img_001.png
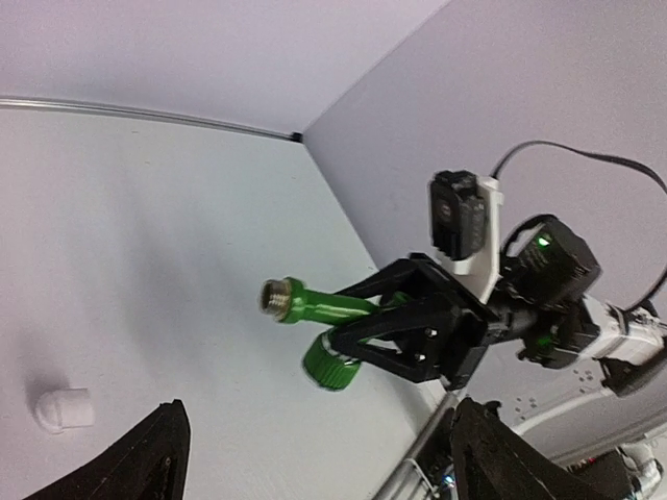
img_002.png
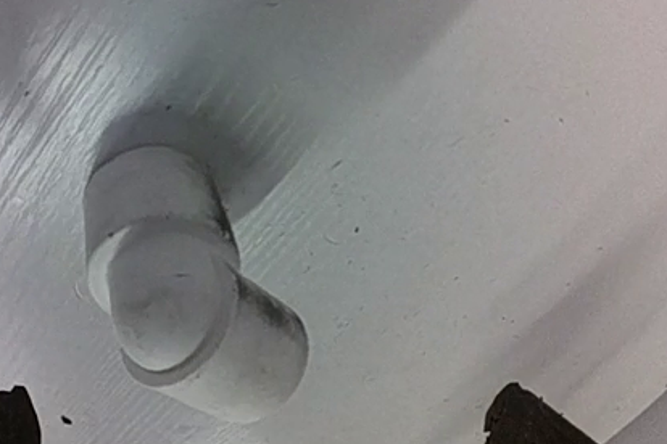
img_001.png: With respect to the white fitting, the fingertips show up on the right side of the frame.
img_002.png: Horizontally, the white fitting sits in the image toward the left.
